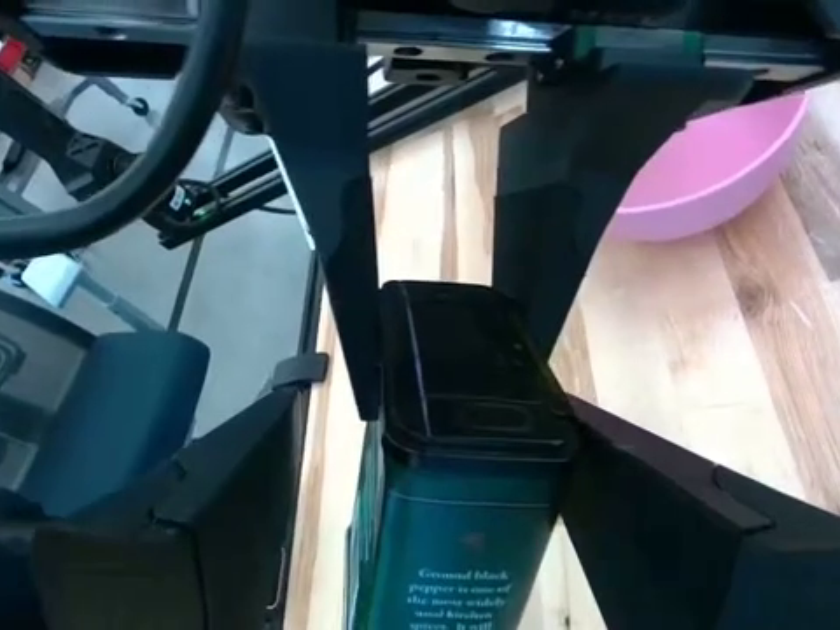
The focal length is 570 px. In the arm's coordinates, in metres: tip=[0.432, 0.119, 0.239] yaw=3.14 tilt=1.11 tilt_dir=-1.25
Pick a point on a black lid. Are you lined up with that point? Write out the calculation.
Black lid: at (468, 375)
Going straight down, the gripper lands at: (427, 415)
Offset right in the image ≈ 0.013 m
Offset up in the image ≈ 0.000 m
Image right, in the arm's axes = (cos(yaw), sin(yaw)) = (cos(3.14), sin(3.14)) = (-1.000, 0.002)
Image up, in the arm's axes = (-sin(yaw), cos(yaw)) = (-0.002, -1.000)
Move = offset right × image right + offset up × image up = 0.013 × (-1.000, 0.002) + 0.000 × (-0.002, -1.000) = (-0.013, 0.000) m
Goal = tip + move = (0.432, 0.119) + (-0.013, 0.000) = (0.419, 0.119) m
Length of the move = √((-0.013)² + 0.000²) = 0.013 m
Lined up (within 0.02 m)? 0.013 < 0.02, so yes
